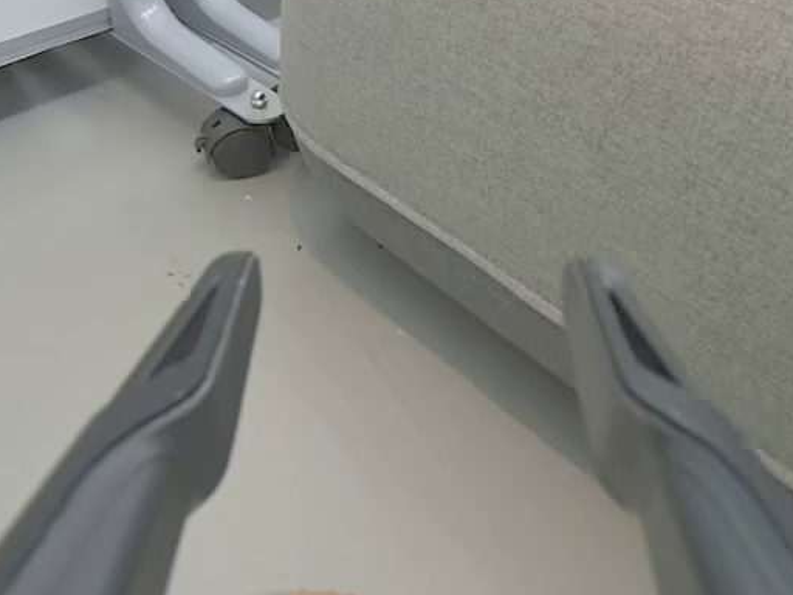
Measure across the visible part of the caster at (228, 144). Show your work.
True span ≈ 6.4 cm
Edge pixels: (198, 133), (273, 162)
Span in pixels = sqrt((273 - 198)^2 + (162 - 133)^2) = 80 px
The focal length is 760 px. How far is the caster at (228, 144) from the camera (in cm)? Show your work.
Distance from the camera = focal length * true span / span in pixels = 760 * 6.4 / 80 = 60.8 cm
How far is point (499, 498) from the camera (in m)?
0.451
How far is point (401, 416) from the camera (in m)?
0.483
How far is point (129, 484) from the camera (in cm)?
6.9
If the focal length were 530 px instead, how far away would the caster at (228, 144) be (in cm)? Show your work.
Distance from the camera = focal length * true span / span in pixels = 530 * 6.4 / 80 = 42.4 cm
